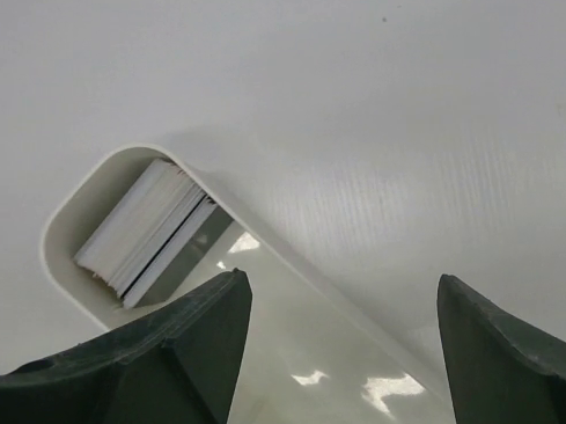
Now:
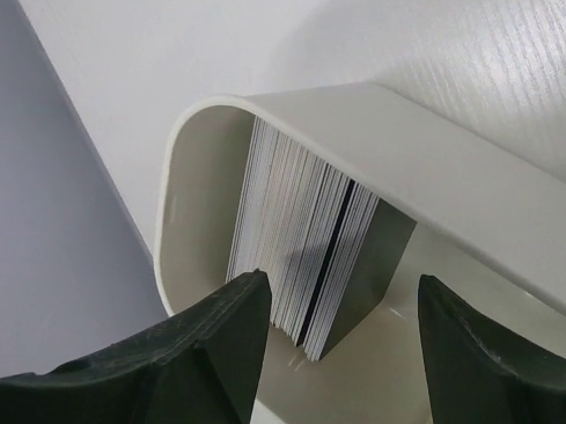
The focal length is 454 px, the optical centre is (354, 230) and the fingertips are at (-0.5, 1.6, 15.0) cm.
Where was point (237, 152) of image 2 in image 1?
[124, 183]
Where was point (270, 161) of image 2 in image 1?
[151, 185]
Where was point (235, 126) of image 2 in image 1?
[137, 165]
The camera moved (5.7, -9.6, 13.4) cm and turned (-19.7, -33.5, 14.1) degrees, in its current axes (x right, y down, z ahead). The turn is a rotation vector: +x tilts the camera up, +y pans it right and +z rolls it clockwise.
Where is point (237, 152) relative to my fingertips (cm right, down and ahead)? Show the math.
Match in image 1: (124, 183)
Lens distortion: small
Without the rotation = (124, 183) rotated by (19.7, 33.5, -14.1) degrees = (377, 51)
Shift in x = 377 - 237 = 140 px
Pixels from centre = 377 - 354 = 23 px
Depth = (focal length · move right - pixels from centre · move ahead) / shift = (454 · 5.7 - 23 · 13.4) / 140 = (2587.8 - 308.2) / 140 = 2279.6 / 140 = 16.3 cm
Right of the camera = (x - centre x) · depth / focal length = (237 - 354) · 16.3 / 454 = -4.2 cm
Down from the camera = (y - centre y) · depth / focal length = (152 - 230) · 16.3 / 454 = -2.8 cm
From the fingertips = (right, down, depth) - fingertips = (-4.2, -2.8, 16.3) - (-0.5, 1.6, 15.0) = (-3.7, -4.4, 1.3) cm
If I closed now, would that point be between the fingertips? no
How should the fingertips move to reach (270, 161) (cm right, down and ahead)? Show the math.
Match in image 1: (151, 185)
Lens distortion: small
Without the rotation = (151, 185) rotated by (19.7, 33.5, -14.1) degrees = (400, 43)
Shift in x = 400 - 270 = 130 px
Pixels from centre = 400 - 354 = 46 px
Depth = (focal length · move right - pixels from centre · move ahead) / shift = (454 · 5.7 - 46 · 13.4) / 130 = (2587.8 - 616.4) / 130 = 1971.4 / 130 = 15.2 cm
Right of the camera = (x - centre x) · depth / focal length = (270 - 354) · 15.2 / 454 = -2.8 cm
Down from the camera = (y - centre y) · depth / focal length = (161 - 230) · 15.2 / 454 = -2.3 cm
From the fingertips = (right, down, depth) - fingertips = (-2.8, -2.3, 15.2) - (-0.5, 1.6, 15.0) = (-2.3, -3.9, 0.2) cm
If I closed now, would that point be between the fingertips? no
